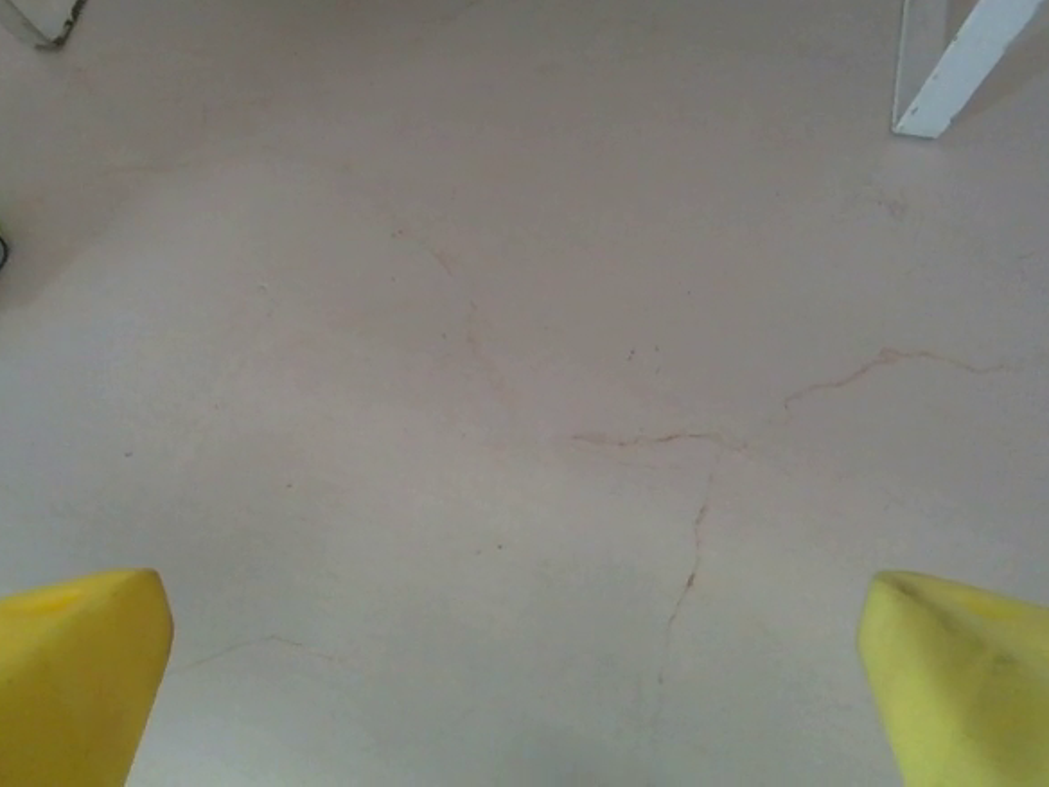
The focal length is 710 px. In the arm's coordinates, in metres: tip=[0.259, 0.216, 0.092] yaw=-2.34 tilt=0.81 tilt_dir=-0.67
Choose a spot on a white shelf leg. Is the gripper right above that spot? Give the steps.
White shelf leg: at (936, 78)
Spot straight below the gripper: (547, 605)
Error right in the image ≈ 0.099 m
Error up in the image ≈ 0.122 m
Image right, in the arm's axes = (cos(yaw), sin(yaw)) = (cos(-2.34), sin(-2.34)) = (-0.696, -0.718)
Image up, in the arm's axes = (-sin(yaw), cos(yaw)) = (0.718, -0.696)
Move = error right × image right + error up × image up = 0.099 × (-0.696, -0.718) + 0.122 × (0.718, -0.696) = (0.019, -0.156) m
Target = tip + move = (0.259, 0.216) + (0.019, -0.156) = (0.278, 0.060) m
Distance to move = √(0.019² + (-0.156)²) = 0.157 m
Lined up (within 0.02 m)? 0.157 ≥ 0.02, so no
